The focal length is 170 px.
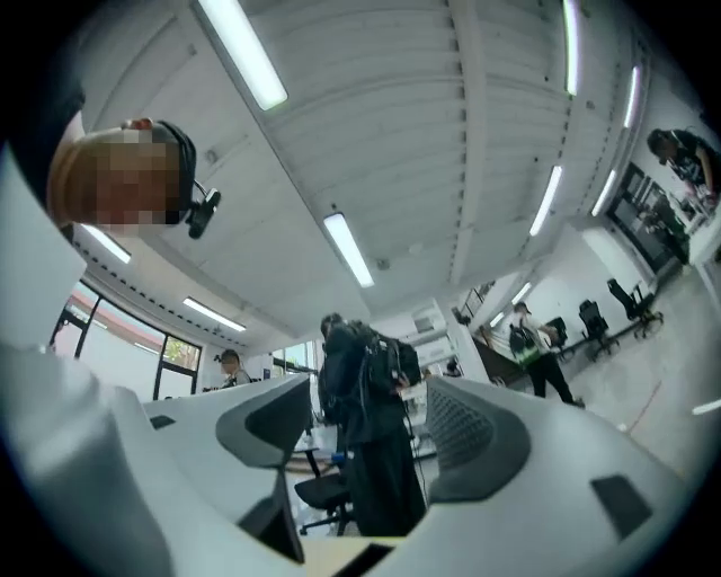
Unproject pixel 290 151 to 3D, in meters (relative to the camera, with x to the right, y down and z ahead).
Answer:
(-0.671, -1.288, 1.204)

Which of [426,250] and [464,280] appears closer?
[426,250]

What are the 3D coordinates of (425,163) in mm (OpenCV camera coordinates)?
(658, -1402, 1519)

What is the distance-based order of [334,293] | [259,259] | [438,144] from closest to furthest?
[438,144] → [259,259] → [334,293]

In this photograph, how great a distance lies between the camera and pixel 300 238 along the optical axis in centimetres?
199.3

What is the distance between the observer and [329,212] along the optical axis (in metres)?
1.81

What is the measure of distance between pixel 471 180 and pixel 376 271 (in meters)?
1.87

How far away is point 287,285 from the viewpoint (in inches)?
103.83

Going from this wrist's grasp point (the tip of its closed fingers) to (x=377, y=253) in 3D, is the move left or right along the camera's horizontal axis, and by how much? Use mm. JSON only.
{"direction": "right", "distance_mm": 211}

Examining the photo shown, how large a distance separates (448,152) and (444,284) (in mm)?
2641

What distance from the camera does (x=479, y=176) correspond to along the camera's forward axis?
1.49m

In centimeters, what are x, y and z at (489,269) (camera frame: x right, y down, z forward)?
(283.8, -54.2, 333.6)

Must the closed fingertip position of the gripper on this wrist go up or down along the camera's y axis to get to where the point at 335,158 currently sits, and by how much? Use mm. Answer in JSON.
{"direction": "up", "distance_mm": 1336}

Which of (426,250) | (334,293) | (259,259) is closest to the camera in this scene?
(259,259)

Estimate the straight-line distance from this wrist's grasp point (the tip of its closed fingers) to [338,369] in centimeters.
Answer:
74.8

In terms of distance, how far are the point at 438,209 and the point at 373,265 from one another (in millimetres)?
1261

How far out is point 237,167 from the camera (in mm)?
1154

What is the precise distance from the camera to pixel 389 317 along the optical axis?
11.983 ft

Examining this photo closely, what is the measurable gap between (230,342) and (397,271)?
4.62m

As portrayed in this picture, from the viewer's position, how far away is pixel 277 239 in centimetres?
192.4

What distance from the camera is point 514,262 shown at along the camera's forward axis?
3187 mm

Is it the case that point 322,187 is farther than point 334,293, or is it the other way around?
point 334,293

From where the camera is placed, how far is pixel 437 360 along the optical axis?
8.417 ft

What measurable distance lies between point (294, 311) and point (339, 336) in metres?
2.72

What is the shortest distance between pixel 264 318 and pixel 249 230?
191.2cm

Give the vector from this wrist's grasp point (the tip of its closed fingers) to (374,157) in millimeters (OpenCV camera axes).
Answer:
(108, -1395, 1302)

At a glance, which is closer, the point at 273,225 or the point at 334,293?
the point at 273,225
